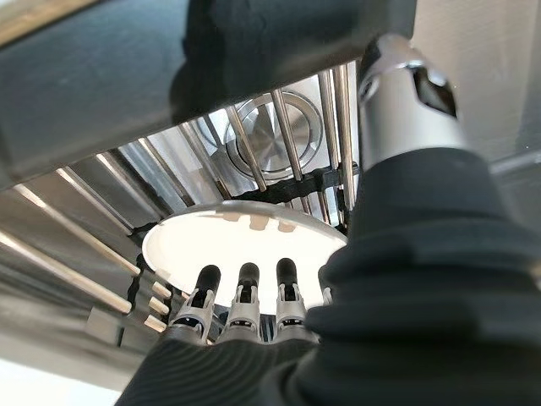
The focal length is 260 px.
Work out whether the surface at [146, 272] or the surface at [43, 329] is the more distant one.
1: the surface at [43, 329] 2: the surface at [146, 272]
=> 2
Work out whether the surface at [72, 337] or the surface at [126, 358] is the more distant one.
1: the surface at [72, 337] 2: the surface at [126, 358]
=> 2
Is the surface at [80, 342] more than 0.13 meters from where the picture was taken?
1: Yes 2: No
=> 1
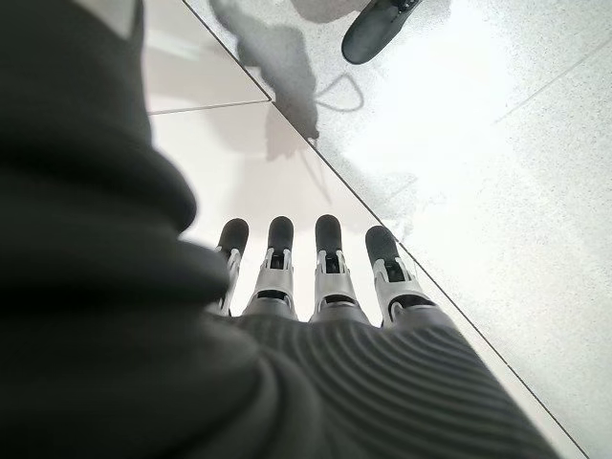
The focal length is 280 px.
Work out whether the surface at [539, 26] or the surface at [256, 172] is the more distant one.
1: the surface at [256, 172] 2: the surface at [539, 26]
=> 2
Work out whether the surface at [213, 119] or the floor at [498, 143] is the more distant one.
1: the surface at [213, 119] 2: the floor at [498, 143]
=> 2
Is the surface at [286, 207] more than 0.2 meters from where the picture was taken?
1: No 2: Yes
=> 2
